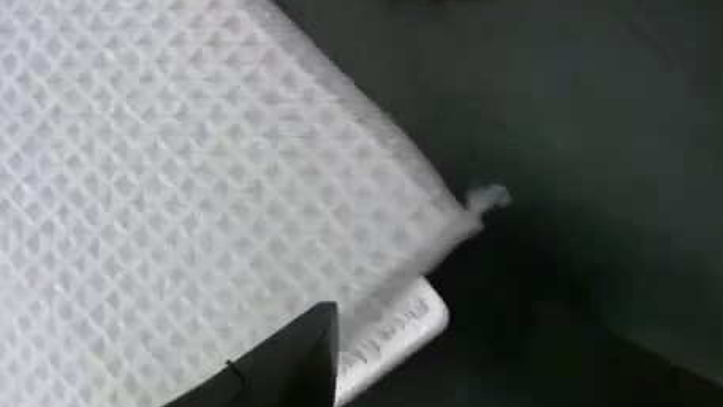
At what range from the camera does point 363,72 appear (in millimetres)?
143

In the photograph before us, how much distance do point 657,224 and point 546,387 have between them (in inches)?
2.35

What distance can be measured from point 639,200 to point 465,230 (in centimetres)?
4.4

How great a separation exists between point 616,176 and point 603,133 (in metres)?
0.011

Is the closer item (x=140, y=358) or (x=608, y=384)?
(x=608, y=384)

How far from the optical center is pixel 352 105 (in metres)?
0.141

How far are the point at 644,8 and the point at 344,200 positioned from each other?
0.090 metres

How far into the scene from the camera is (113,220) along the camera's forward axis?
158 millimetres

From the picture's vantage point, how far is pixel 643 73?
0.126 metres

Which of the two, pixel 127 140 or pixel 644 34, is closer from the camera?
pixel 644 34

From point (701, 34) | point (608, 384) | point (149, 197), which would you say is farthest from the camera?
point (149, 197)

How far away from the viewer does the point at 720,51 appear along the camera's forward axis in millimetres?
122

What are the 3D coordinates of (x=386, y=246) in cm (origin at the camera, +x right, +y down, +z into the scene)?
(0.7, 1.2, 13.8)

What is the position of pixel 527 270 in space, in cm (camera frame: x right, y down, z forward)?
(4.4, 1.8, 13.3)

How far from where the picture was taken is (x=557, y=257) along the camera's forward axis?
5.16 inches

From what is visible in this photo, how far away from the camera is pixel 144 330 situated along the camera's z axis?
0.512 feet

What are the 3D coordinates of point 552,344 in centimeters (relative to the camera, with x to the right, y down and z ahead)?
(3.4, 2.5, 8.8)

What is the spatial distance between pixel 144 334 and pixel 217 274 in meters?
0.031

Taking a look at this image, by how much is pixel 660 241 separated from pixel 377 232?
72mm

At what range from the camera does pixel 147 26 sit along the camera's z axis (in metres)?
0.155

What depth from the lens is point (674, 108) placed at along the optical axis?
0.125 m

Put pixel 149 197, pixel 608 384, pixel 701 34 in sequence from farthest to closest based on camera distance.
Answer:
pixel 149 197 > pixel 701 34 > pixel 608 384

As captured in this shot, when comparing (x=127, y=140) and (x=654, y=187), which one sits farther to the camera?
(x=127, y=140)
